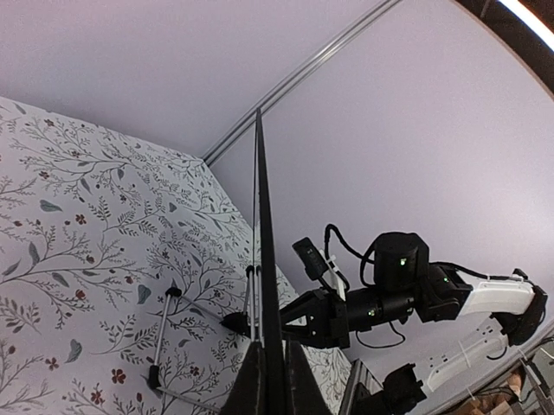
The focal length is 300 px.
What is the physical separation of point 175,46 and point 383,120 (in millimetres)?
539

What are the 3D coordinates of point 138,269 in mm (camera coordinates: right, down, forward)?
(-179, 87, 355)

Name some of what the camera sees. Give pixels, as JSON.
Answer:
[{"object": "whiteboard", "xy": [264, 260]}]

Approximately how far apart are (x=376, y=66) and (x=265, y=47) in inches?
12.72

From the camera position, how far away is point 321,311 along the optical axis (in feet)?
1.124

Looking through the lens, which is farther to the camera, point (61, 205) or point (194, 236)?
point (194, 236)

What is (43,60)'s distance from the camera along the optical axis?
320 millimetres

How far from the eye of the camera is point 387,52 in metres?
0.728

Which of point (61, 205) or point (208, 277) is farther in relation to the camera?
point (208, 277)

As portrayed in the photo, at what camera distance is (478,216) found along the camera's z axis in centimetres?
62.4

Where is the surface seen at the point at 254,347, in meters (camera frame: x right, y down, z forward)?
(-0.006, 0.045, 0.086)

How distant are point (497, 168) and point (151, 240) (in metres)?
0.798

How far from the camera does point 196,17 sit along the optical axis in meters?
0.456

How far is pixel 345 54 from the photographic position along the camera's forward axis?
77.1cm

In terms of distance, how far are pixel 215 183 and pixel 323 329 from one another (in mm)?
548

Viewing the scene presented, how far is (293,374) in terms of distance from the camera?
0.232 feet

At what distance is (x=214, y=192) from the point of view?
74.7 cm

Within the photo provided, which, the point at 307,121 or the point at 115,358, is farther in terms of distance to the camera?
the point at 307,121
